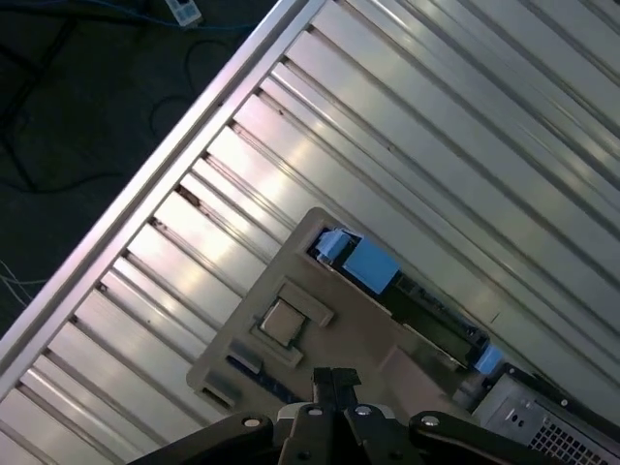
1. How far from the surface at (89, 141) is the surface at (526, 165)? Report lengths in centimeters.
121.8
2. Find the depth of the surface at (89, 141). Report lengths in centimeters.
117.5
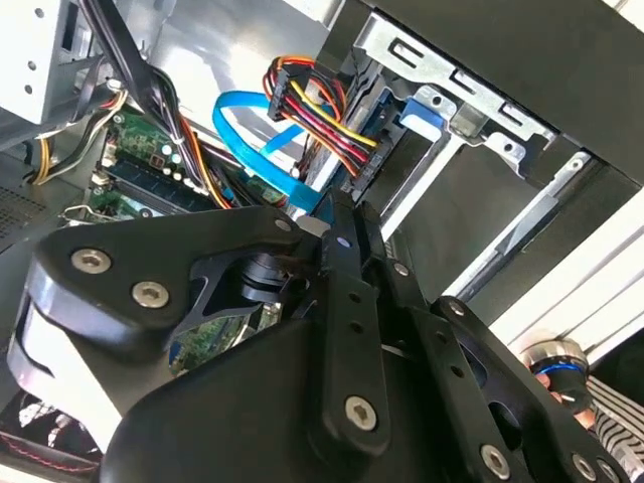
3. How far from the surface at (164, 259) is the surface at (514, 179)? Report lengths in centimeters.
17.1
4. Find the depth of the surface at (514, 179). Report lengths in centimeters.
19.2
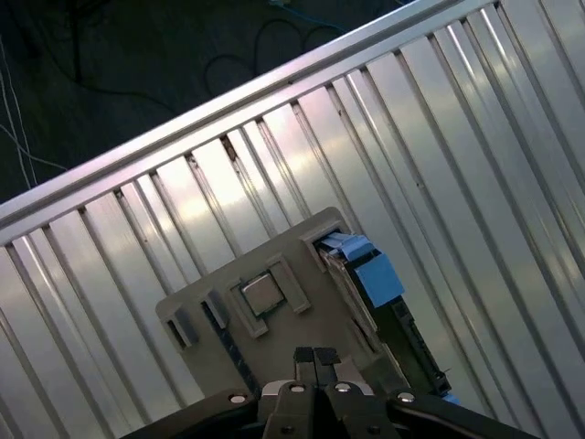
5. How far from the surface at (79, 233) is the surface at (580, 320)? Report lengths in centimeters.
52.9
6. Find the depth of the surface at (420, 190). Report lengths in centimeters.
37.9
